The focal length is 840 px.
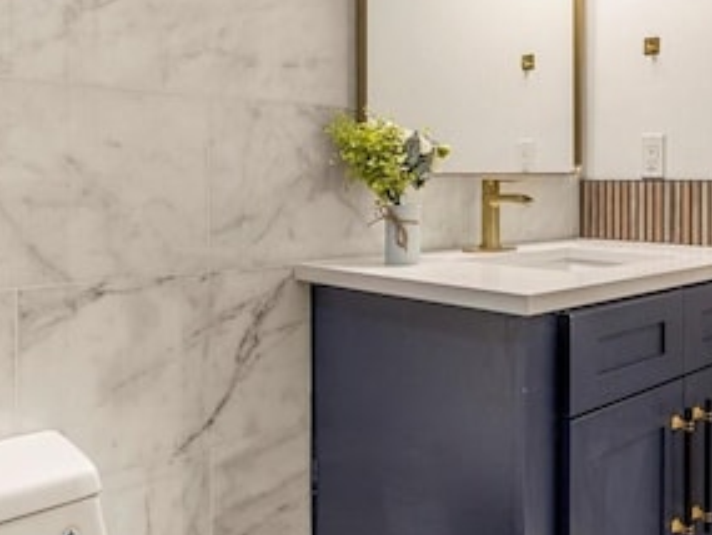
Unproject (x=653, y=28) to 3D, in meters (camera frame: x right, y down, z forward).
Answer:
(0.78, -0.62, 2.07)

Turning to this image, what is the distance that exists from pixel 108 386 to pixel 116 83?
0.50m

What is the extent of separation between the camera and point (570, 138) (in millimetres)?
2237

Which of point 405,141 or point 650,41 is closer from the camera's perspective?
point 405,141

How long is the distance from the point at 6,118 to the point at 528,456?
96 cm

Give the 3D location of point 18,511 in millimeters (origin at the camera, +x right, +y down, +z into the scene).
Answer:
(-433, 314, 1193)

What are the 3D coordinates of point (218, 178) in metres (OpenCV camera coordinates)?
(-0.25, -0.17, 1.57)

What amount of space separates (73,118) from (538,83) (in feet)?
3.96

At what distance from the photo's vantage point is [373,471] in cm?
161

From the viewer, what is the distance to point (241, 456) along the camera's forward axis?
64.4 inches

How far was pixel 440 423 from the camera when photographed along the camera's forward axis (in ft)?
4.77

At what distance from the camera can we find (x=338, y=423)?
66.1 inches

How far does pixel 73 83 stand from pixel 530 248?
114cm

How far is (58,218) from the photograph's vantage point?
140cm

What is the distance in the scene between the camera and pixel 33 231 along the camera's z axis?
1378 mm

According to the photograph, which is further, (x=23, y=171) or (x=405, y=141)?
(x=405, y=141)

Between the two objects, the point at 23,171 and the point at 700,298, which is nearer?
the point at 23,171

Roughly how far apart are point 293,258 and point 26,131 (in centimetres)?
55

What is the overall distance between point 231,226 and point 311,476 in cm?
54

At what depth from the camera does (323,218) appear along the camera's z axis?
5.70 feet

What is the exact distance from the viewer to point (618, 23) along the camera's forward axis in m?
2.15

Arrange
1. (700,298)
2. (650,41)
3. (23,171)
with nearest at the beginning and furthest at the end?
(23,171) → (700,298) → (650,41)

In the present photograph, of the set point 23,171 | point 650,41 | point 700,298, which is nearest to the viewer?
point 23,171
